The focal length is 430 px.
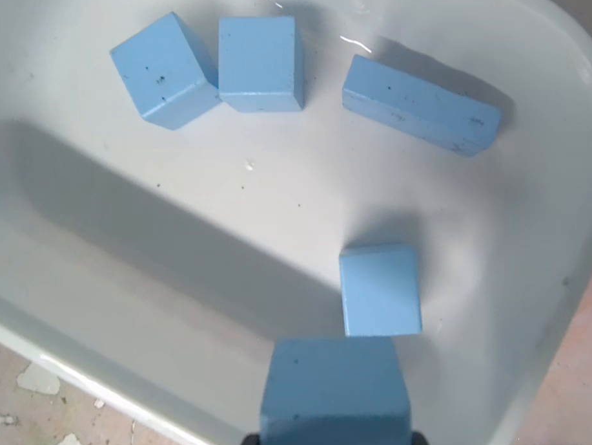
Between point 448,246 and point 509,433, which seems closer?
point 509,433

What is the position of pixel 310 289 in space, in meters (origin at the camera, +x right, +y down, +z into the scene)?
(0.008, 0.028, 0.199)

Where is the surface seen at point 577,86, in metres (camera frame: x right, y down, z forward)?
(0.088, -0.039, 0.128)

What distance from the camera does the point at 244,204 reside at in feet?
0.663

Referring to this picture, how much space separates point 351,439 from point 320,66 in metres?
0.150

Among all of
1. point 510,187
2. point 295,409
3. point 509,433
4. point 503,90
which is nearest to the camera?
point 295,409

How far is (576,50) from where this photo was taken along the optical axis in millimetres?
122

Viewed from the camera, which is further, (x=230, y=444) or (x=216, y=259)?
(x=216, y=259)

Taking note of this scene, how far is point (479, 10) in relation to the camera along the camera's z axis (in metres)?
0.133

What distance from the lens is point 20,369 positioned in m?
0.222

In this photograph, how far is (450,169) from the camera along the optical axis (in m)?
0.188

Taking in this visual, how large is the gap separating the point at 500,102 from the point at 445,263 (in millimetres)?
68

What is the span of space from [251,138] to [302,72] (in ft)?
0.117

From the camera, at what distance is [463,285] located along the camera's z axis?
0.623 ft

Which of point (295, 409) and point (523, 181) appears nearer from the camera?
point (295, 409)

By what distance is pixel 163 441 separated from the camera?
21.4cm

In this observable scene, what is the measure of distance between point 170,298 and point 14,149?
10.0 cm

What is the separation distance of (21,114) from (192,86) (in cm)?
9.9

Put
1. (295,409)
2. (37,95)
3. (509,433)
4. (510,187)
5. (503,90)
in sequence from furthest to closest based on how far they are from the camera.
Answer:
(37,95), (510,187), (503,90), (509,433), (295,409)

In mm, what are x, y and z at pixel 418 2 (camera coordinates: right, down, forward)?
(43, -71, 146)

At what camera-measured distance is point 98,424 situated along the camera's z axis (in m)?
0.218

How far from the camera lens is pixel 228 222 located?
0.203 m

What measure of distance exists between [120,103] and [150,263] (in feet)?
0.233
